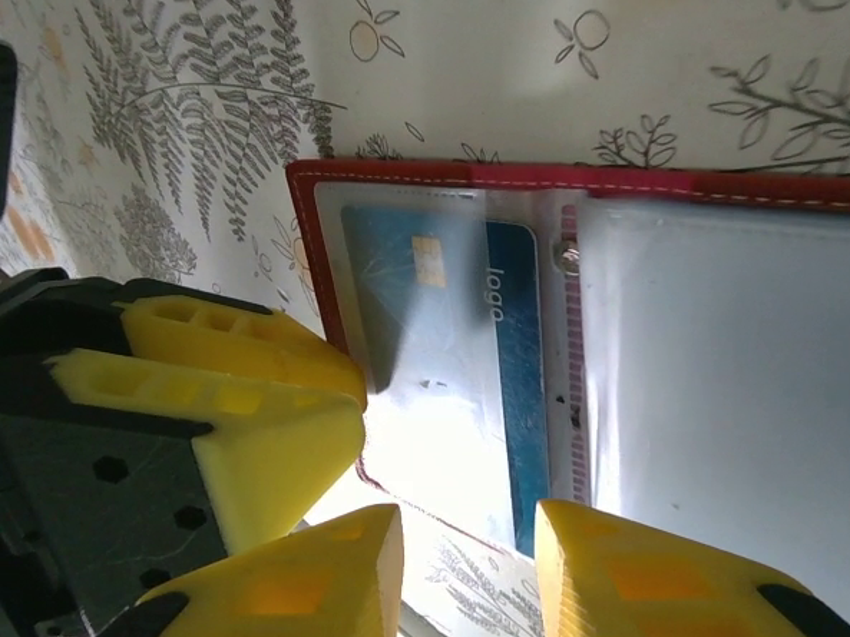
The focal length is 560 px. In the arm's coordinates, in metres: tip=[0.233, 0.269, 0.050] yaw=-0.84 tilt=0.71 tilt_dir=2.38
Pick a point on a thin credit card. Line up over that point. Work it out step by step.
Thin credit card: pixel (447, 282)
Going straight down, the gripper lands at: (582, 417)
Gap right in the picture ≈ -0.035 m
Gap up in the picture ≈ 0.023 m
Picture right, in the arm's axes = (cos(yaw), sin(yaw)) = (cos(-0.84), sin(-0.84)) = (0.667, -0.745)
Picture up, in the arm's axes = (-sin(yaw), cos(yaw)) = (0.745, 0.667)
Move = gap right × picture right + gap up × picture up = -0.035 × (0.667, -0.745) + 0.023 × (0.745, 0.667) = (-0.006, 0.041) m
Target = tip + move = (0.233, 0.269) + (-0.006, 0.041) = (0.227, 0.310) m
Distance to move = √((-0.006)² + 0.041²) = 0.041 m
Lined up before moving (within 0.02 m)? 0.041 ≥ 0.02, so no
